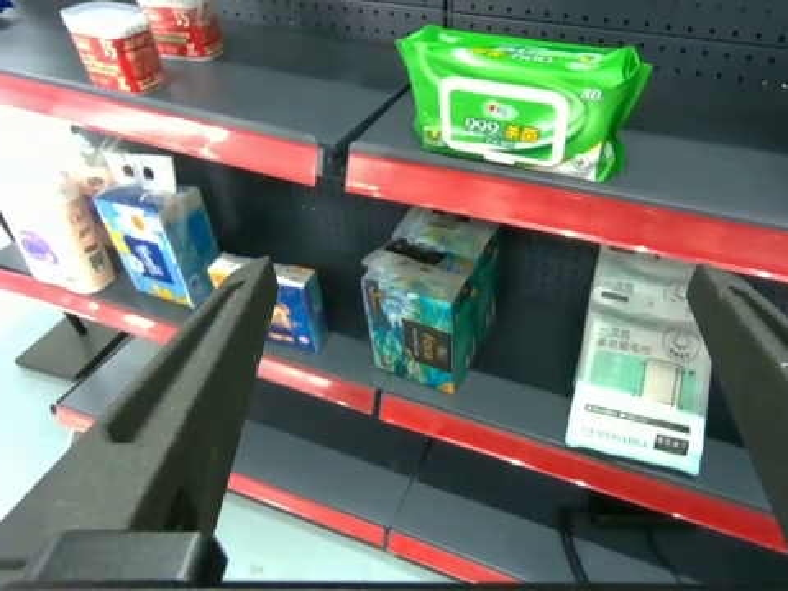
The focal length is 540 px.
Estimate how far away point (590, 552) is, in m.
0.974
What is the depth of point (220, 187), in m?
0.938
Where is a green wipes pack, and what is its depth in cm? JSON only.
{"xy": [521, 99], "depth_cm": 45.0}
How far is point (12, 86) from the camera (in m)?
0.640
